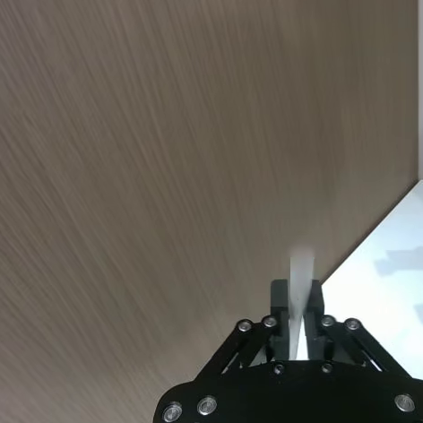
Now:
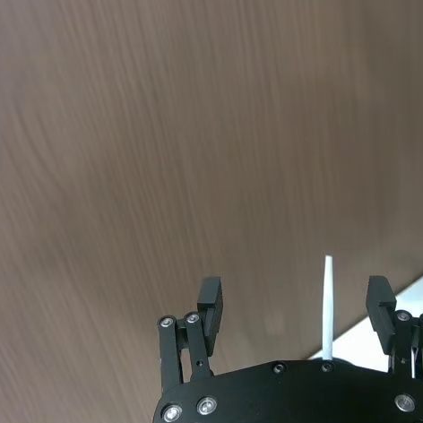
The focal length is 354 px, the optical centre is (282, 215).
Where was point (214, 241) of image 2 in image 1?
[124, 258]
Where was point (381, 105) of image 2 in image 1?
[316, 43]
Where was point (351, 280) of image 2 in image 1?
[302, 253]
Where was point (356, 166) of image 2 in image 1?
[293, 125]
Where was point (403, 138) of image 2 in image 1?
[345, 81]
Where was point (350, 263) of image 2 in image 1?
[299, 236]
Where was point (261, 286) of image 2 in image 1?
[197, 290]
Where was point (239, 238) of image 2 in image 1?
[158, 245]
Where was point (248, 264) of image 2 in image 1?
[176, 271]
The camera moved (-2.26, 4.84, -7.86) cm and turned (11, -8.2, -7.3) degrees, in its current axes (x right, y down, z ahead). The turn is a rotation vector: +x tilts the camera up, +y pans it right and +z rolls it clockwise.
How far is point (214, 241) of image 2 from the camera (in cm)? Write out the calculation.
Match in image 1: (124, 258)
Lens distortion: small
Corrected for the turn = (124, 258) rotated by (-11, 8.2, 7.3) degrees = (169, 308)
Disparity in y = 308 − 241 = 67 px
Pixels from centre = 308 − 215 = 93 px
Depth = (focal length × move down − pixels from centre × move ahead) ÷ disparity = (354 × 4.84 − 93 × (-7.86)) ÷ 67 = (1713.36 − (-730.98)) ÷ 67 = 2444.34 ÷ 67 = 36.5 cm
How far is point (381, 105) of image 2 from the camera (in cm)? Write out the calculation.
Match in image 1: (316, 43)
Lens distortion: small
Corrected for the turn = (316, 43) rotated by (-11, 8.2, 7.3) degrees = (381, 126)
Disparity in y = 126 − 105 = 21 px
Pixels from centre = 126 − 215 = -89 px
Depth = (focal length × move down − pixels from centre × move ahead) ÷ disparity = (354 × 4.84 − (-89) × (-7.86)) ÷ 21 = (1713.36 − 699.54) ÷ 21 = 1013.82 ÷ 21 = 48.3 cm
